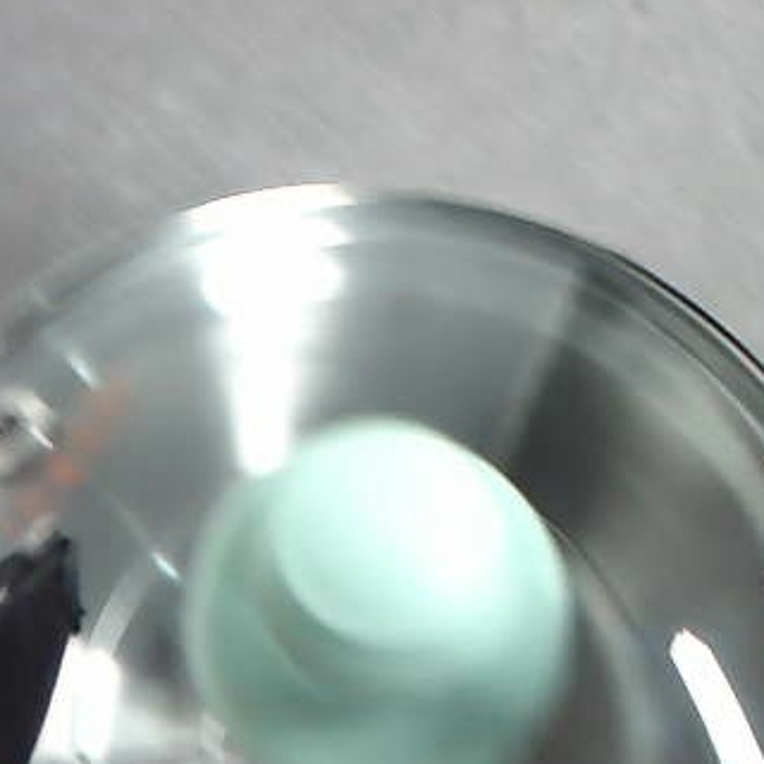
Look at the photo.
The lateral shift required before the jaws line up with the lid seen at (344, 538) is 0.01 meters to the left.
